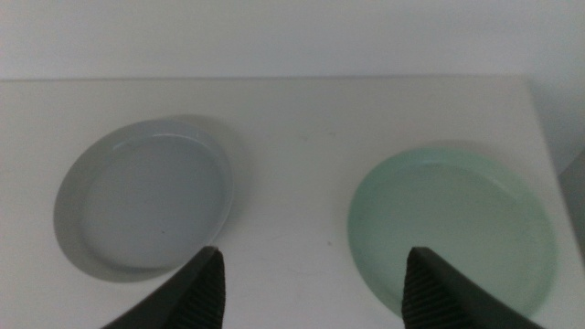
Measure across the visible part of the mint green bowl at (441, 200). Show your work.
Physical size: about 18.0 cm
Edges: (348, 232), (551, 232)
Apparent size = 551 - 348 = 203 px
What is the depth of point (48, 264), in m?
0.421
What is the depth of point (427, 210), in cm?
40.7
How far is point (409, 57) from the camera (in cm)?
48.1
